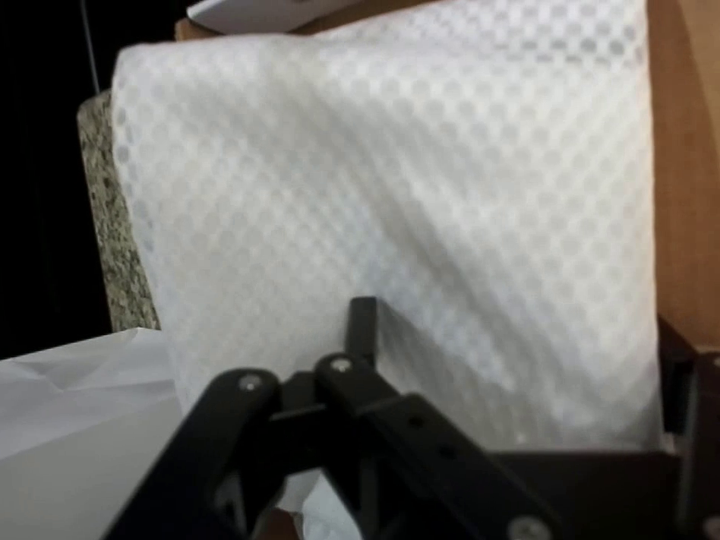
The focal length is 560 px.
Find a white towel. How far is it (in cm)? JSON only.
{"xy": [438, 175], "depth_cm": 13.3}
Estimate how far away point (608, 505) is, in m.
0.09
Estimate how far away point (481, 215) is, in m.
0.13
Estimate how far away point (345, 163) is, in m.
0.14
